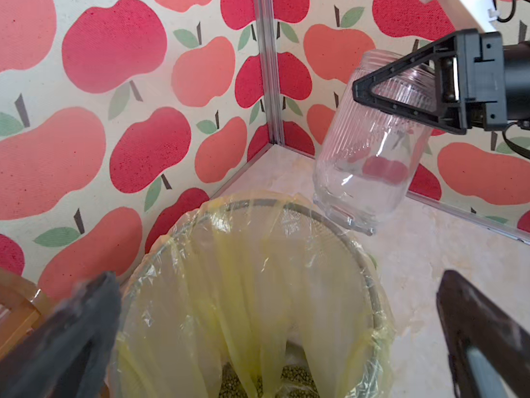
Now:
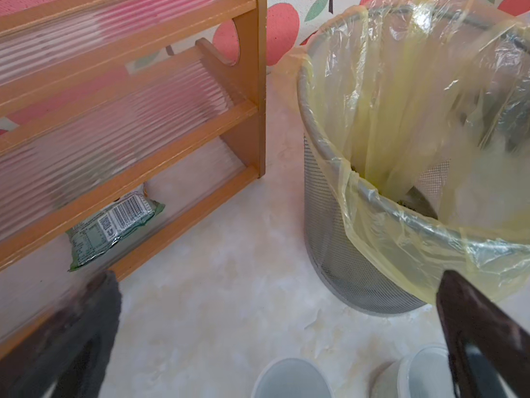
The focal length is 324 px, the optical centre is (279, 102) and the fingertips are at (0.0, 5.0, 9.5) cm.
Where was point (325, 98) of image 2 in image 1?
[156, 355]
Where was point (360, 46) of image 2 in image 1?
[176, 272]
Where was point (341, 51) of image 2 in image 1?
[157, 293]
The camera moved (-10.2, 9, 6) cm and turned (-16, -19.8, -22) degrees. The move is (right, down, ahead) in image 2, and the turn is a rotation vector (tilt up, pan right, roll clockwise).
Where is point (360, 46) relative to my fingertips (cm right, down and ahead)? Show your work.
Same point in image 1: (176, 272)
Lens distortion: small
Corrected for the turn = (176, 272) rotated by (16, 19.8, 22) degrees = (261, 140)
Shift in x = 261 - 360 = -99 px
Pixels from centre = 261 - 279 = -18 px
Depth = (focal length * move right - pixels from centre * move ahead) / shift = (324 * (-10.2) - (-18) * 6) / (-99) = (-3304.8 - (-108)) / (-99) = -3196.8 / (-99) = 32.3 cm
Right of the camera: about 8.1 cm
Down from the camera: about -5.2 cm
From the fingertips = (right, down, depth) - fingertips = (8.1, -5.2, 32.3) - (0.0, 5.0, 9.5) = (8.1, -10.2, 22.8) cm
Between the fingers? no
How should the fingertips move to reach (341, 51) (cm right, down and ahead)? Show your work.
Same point in image 1: (157, 293)
Lens distortion: small
Corrected for the turn = (157, 293) rotated by (16, 19.8, 22) degrees = (242, 148)
Shift in x = 242 - 341 = -99 px
Pixels from centre = 242 - 279 = -37 px
Depth = (focal length * move right - pixels from centre * move ahead) / shift = (324 * (-10.2) - (-37) * 6) / (-99) = (-3304.8 - (-222)) / (-99) = -3082.8 / (-99) = 31.1 cm
Right of the camera: about 5.9 cm
Down from the camera: about -4.5 cm
From the fingertips = (right, down, depth) - fingertips = (5.9, -4.5, 31.1) - (0.0, 5.0, 9.5) = (5.9, -9.5, 21.6) cm
Between the fingers? no
